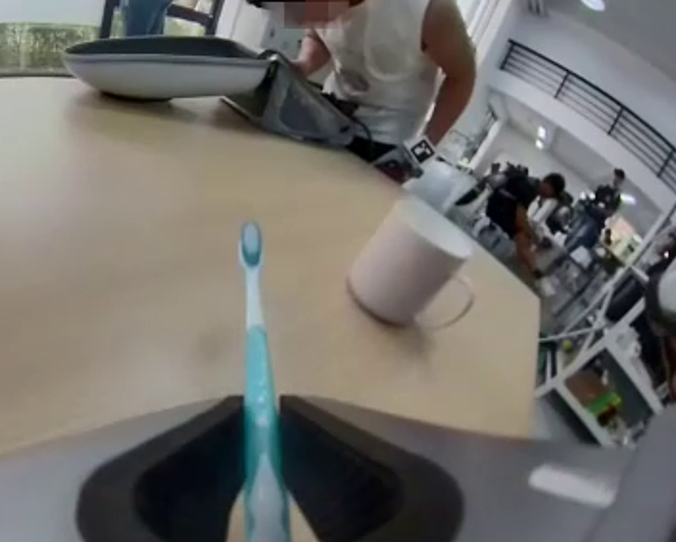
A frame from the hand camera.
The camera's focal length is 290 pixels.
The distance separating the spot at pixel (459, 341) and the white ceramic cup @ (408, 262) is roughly 15.0cm.
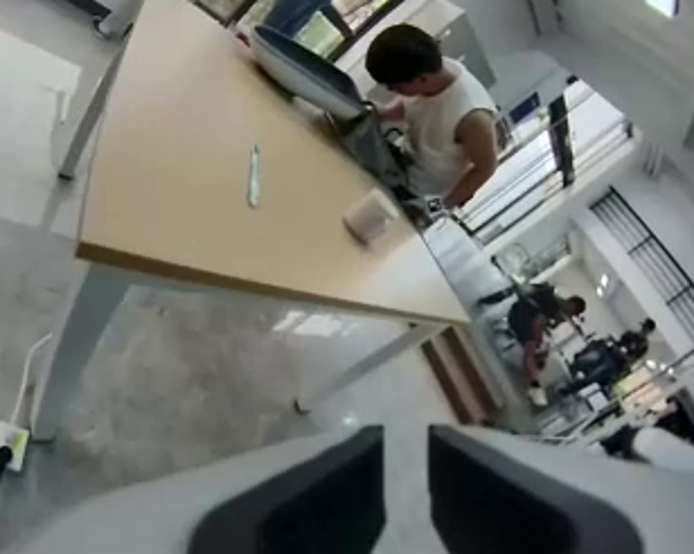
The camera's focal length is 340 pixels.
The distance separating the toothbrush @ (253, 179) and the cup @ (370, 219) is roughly 25.1cm.
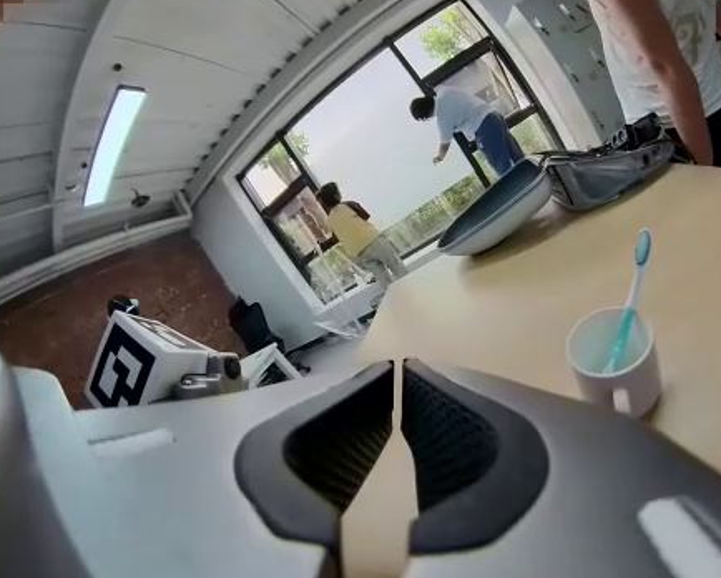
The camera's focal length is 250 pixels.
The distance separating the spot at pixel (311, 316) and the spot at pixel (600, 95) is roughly 375.9cm.
